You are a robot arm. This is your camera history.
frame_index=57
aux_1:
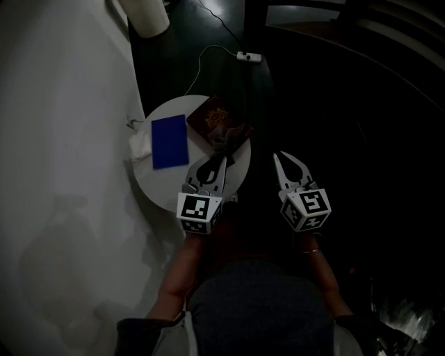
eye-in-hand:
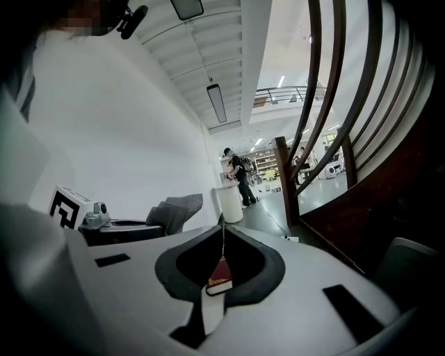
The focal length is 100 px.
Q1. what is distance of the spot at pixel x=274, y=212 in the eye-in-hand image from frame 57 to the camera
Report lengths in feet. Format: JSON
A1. {"estimate_ft": 6.5}

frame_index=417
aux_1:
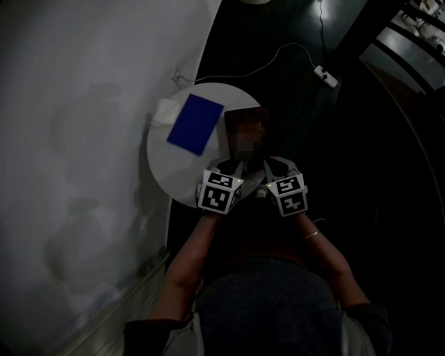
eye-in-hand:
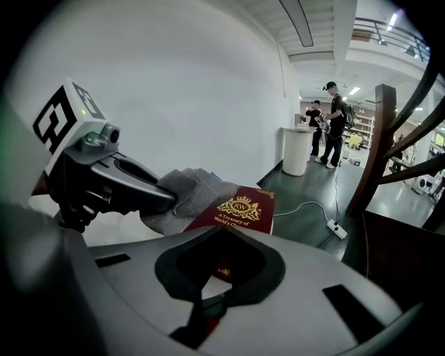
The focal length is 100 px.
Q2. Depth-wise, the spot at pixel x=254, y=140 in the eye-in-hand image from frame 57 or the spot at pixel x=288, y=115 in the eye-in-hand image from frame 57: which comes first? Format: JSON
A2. {"estimate": "spot at pixel x=288, y=115 in the eye-in-hand image from frame 57"}

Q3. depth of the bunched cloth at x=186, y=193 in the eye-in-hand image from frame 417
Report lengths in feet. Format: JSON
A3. {"estimate_ft": 0.5}

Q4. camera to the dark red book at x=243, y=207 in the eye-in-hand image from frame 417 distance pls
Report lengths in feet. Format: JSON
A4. {"estimate_ft": 0.8}

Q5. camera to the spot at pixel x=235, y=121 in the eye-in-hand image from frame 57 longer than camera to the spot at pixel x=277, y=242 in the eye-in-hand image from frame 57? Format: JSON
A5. {"estimate": true}

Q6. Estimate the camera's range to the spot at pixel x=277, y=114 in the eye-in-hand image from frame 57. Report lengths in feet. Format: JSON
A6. {"estimate_ft": 9.9}

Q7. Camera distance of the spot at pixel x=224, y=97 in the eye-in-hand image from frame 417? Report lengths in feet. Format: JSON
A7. {"estimate_ft": 2.2}

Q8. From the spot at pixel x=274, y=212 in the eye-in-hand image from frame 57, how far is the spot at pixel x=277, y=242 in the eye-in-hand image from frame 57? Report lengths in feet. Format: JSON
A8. {"estimate_ft": 7.4}

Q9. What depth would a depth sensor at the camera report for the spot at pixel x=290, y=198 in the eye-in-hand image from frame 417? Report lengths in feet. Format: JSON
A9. {"estimate_ft": 3.7}

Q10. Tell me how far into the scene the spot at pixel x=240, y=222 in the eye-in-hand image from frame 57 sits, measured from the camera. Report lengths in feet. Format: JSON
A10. {"estimate_ft": 6.2}

